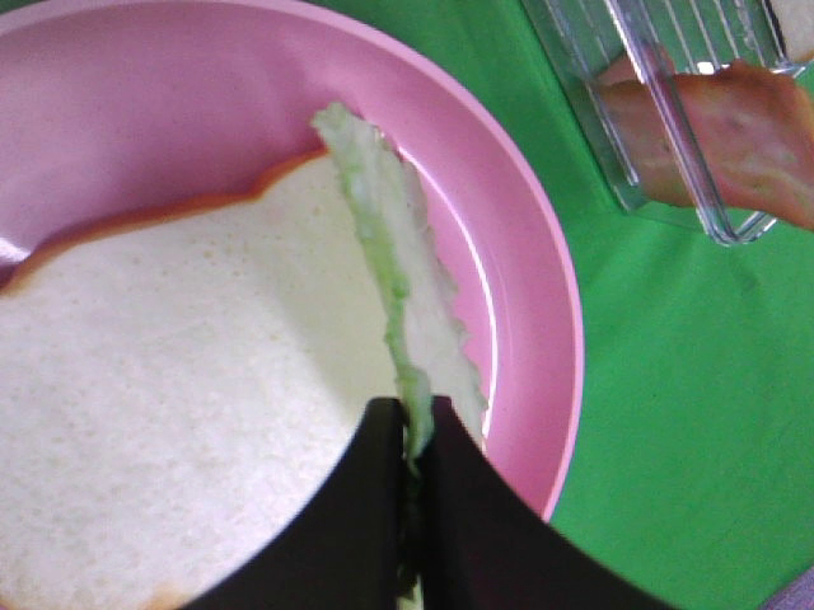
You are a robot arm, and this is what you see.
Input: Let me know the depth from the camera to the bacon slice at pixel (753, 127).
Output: 15.3 centimeters.
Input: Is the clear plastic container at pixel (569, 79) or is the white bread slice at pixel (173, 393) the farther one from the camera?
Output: The clear plastic container.
